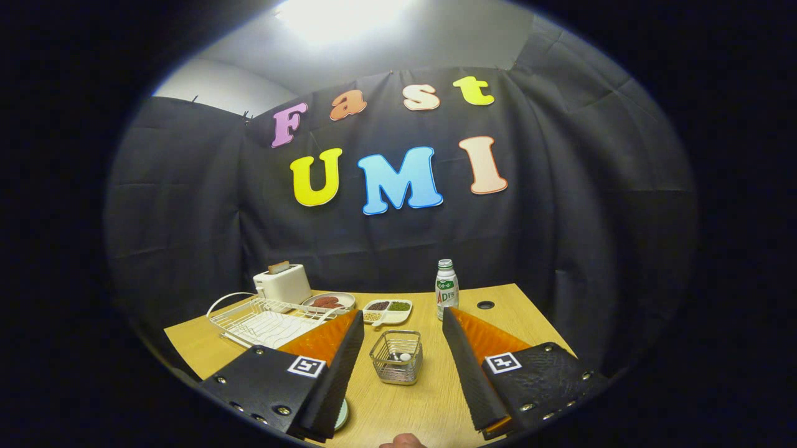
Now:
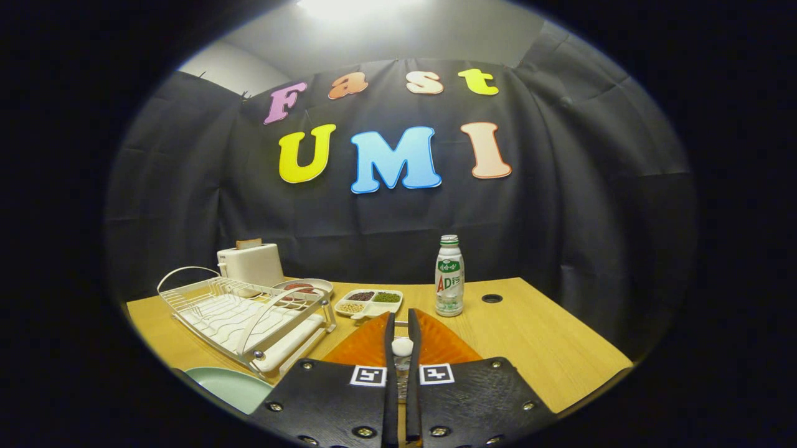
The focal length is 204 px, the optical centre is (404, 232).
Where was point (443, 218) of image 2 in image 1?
[445, 233]
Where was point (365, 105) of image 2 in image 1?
[367, 126]
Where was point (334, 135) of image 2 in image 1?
[341, 159]
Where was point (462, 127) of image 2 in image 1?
[460, 143]
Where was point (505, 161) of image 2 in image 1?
[501, 175]
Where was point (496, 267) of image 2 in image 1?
[495, 274]
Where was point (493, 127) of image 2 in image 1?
[490, 141]
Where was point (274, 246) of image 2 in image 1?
[301, 267]
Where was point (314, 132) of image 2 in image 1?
[322, 156]
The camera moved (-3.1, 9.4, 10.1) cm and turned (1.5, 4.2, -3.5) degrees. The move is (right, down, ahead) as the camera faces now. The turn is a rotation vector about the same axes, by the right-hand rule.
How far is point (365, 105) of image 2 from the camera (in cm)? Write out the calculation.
Same point in image 1: (367, 126)
Lens distortion: too large to triangulate
Estimated depth ≈ 74.9 cm
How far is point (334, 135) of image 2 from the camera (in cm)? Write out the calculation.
Same point in image 1: (341, 159)
Lens distortion: too large to triangulate
Estimated depth ≈ 75.8 cm
